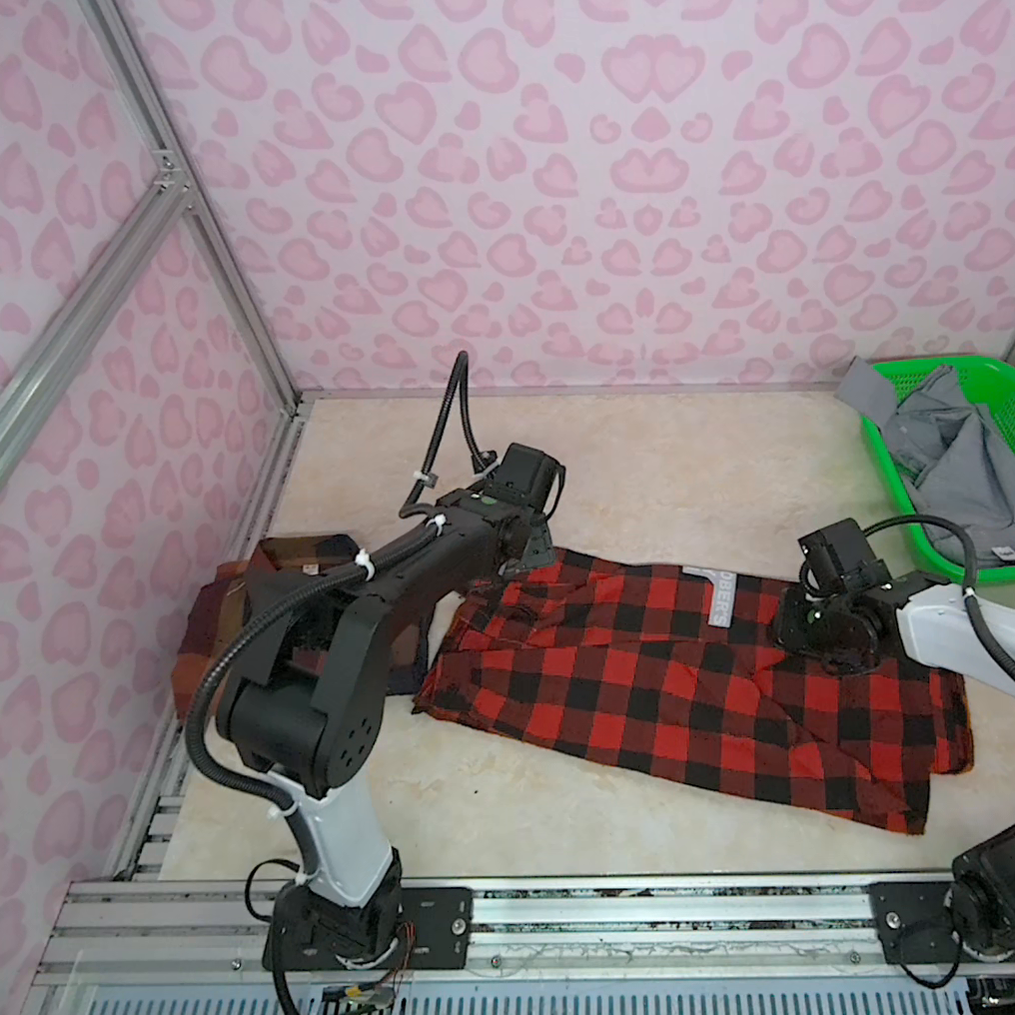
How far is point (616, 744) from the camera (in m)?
0.852
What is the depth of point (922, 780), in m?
0.832
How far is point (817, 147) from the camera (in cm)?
96.0
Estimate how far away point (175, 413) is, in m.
0.974
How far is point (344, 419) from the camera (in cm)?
119.7
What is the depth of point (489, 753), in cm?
86.0
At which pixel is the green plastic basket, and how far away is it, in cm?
(990, 384), 113.4 cm
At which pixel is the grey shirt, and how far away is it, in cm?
(982, 503), 103.8 cm
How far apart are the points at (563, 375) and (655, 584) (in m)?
0.430
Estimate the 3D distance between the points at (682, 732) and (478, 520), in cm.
38.5
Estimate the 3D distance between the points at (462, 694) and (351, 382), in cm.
60.1
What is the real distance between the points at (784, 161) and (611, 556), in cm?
57.3
